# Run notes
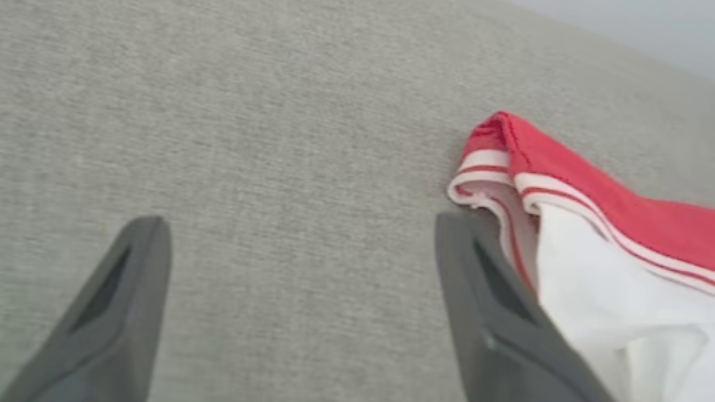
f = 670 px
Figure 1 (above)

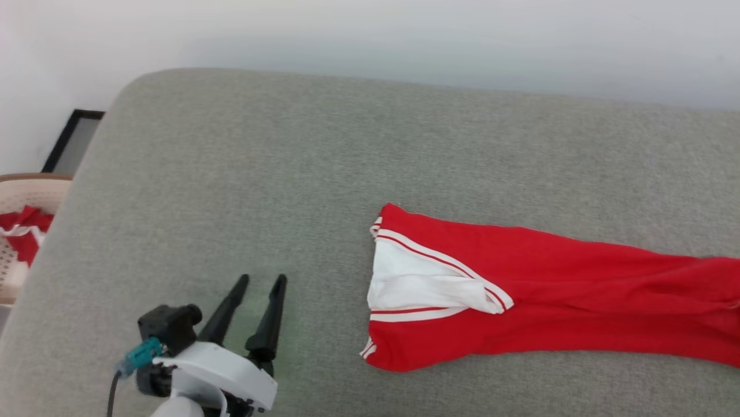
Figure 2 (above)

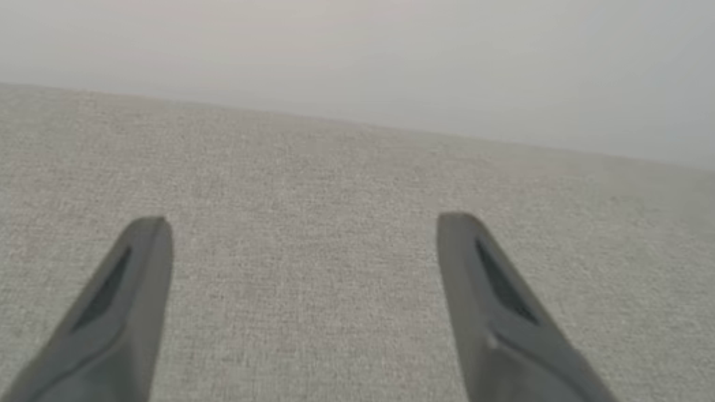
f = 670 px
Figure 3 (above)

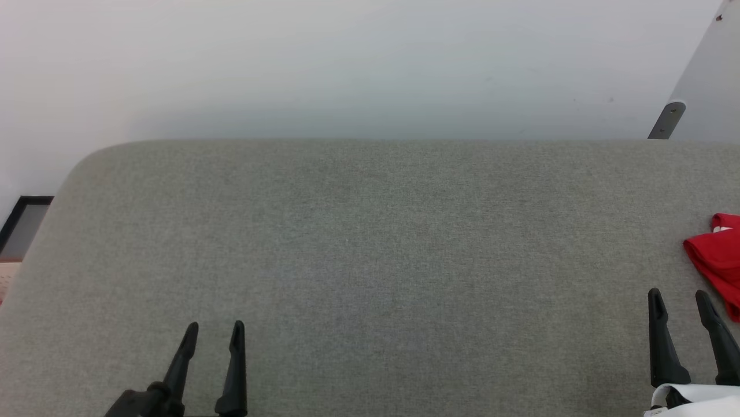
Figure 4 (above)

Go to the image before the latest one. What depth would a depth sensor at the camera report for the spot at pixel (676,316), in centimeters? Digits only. 34.3
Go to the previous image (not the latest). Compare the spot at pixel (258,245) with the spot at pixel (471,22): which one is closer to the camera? spot at pixel (258,245)
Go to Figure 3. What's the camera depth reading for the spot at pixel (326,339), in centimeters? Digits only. 28.8
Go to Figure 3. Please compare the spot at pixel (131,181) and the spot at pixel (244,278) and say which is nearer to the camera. spot at pixel (244,278)
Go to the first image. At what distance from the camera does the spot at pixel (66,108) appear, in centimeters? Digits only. 20.8
